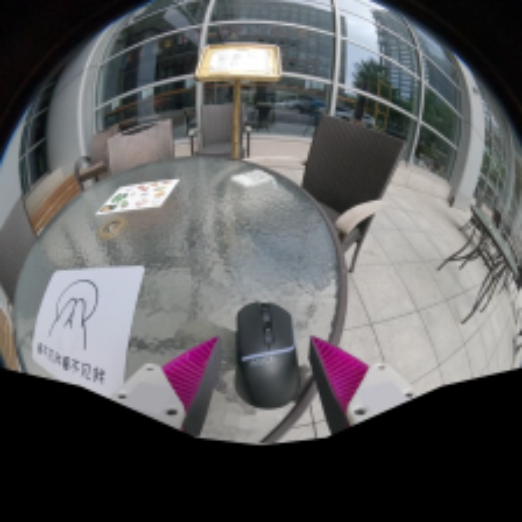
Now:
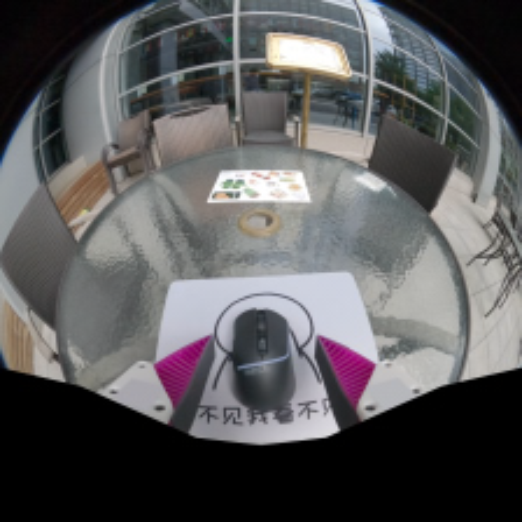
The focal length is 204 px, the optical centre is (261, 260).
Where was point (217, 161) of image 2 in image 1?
[125, 178]
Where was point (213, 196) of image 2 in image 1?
[101, 210]
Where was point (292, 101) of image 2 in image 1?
[253, 112]
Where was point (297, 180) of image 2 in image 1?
[167, 188]
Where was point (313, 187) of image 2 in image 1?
[176, 192]
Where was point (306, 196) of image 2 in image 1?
[161, 202]
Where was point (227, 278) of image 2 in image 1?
[74, 270]
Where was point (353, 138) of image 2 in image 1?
hidden
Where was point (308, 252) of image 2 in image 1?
[125, 251]
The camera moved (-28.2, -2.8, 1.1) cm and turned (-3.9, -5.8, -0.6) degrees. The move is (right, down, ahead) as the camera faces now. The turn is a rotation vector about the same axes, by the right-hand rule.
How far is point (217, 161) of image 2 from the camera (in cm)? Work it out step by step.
Match in image 1: (125, 178)
Lens distortion: too large to triangulate
Estimated depth ≈ 56.4 cm
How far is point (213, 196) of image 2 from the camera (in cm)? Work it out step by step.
Match in image 1: (101, 210)
Lens distortion: too large to triangulate
Estimated depth ≈ 42.6 cm
